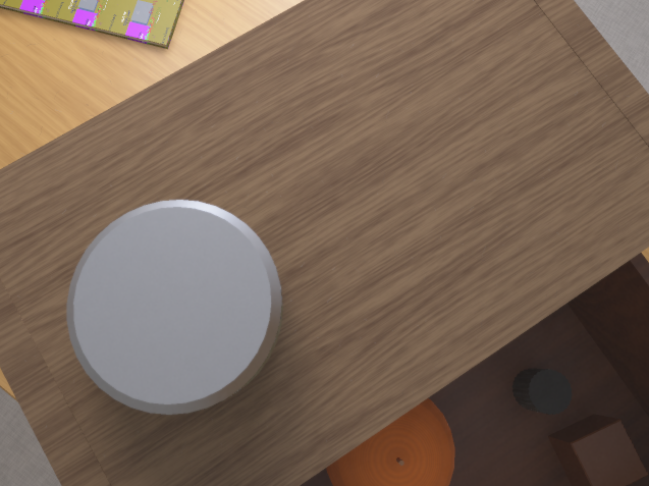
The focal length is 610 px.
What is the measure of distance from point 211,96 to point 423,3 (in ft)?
0.384

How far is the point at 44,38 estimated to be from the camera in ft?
2.038

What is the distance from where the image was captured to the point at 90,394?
0.861ft

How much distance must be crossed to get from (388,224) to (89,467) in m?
0.167

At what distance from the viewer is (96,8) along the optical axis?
62.0 centimetres

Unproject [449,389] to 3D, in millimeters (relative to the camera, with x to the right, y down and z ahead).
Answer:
(84, 98, 411)

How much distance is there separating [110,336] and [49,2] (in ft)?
1.714

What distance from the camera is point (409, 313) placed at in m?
0.276

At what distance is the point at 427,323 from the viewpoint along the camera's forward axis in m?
0.275

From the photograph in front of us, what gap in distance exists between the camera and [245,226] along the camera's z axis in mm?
247

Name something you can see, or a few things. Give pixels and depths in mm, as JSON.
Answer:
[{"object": "can", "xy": [174, 307], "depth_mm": 237}]

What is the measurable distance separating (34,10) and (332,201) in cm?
50.3

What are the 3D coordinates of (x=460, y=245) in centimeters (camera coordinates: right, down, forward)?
(6.3, 0.1, 28.3)

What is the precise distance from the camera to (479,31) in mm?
304

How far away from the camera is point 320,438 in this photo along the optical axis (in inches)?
10.39
